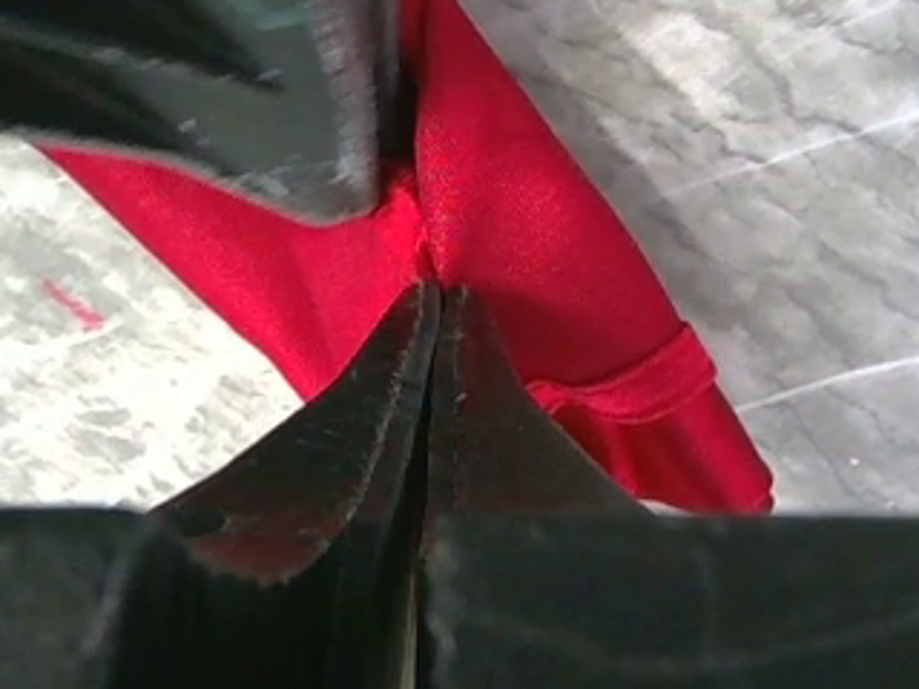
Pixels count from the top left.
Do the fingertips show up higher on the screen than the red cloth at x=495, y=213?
nope
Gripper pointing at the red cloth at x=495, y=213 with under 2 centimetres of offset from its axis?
yep
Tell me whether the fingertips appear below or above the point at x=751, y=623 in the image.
above
